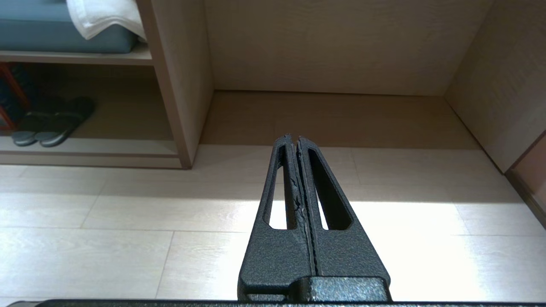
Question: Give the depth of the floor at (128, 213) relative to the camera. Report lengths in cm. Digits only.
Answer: 86.9

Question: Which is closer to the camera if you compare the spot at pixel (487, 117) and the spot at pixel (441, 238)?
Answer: spot at pixel (441, 238)

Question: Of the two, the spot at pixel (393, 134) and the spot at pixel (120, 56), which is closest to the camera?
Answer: spot at pixel (120, 56)

